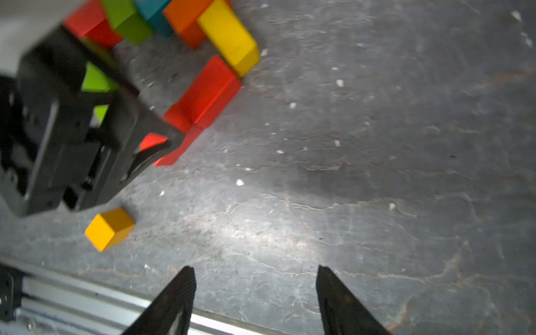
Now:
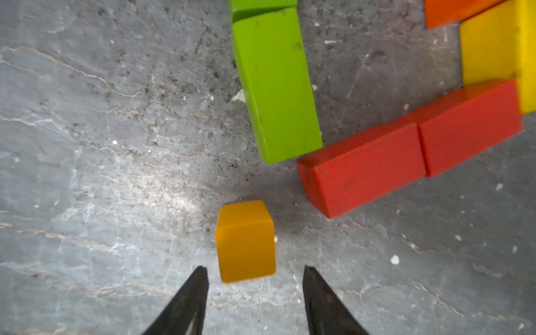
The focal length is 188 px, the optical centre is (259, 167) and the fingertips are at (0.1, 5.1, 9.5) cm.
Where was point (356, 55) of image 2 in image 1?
[165, 82]
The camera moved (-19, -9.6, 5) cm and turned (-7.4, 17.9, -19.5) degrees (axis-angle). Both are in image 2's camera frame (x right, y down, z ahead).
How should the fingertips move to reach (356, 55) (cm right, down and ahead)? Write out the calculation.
Same point in image 1: (165, 82)
Lens distortion: small
With the camera's turn undone = (165, 82) rotated by (7.4, -17.9, 19.5) degrees = (116, -22)
Disparity in x = 116 - 356 = -240 px
Pixels from centre = 116 - 259 = -143 px
Depth = (focal length × move right - pixels from centre × move ahead) / disparity = (188 × (-19) - (-143) × 5) / (-240) = (-3572 - (-715)) / (-240) = -2857 / (-240) = 11.9 cm
Right of the camera ≈ 6.2 cm
Down from the camera ≈ -6.7 cm
From the fingertips = (right, down, depth) - fingertips = (6.2, -6.7, 11.9) - (0.1, 5.1, 9.5) = (6.1, -11.8, 2.4) cm
Between the fingers? no
